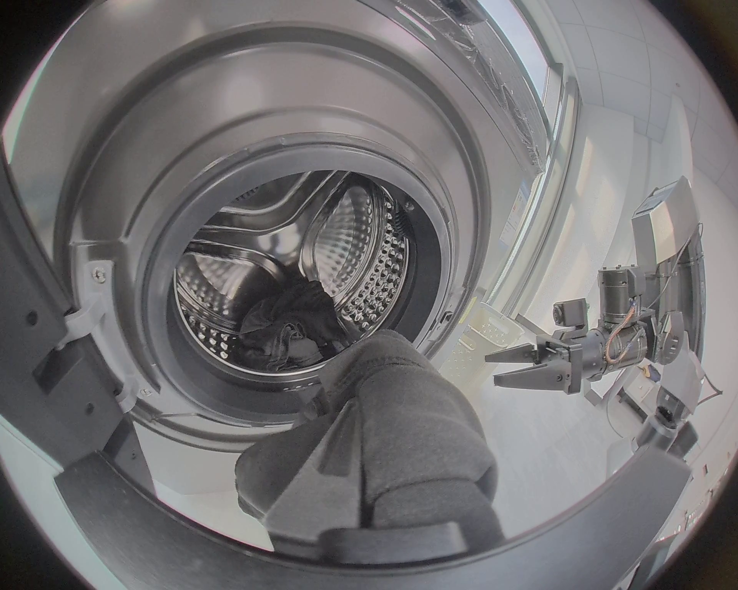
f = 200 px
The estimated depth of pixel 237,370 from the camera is 0.228 meters.
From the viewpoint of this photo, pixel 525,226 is 1.542 meters away.
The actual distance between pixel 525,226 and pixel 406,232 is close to 2.020 meters.
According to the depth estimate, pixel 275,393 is 0.255 meters from the camera.
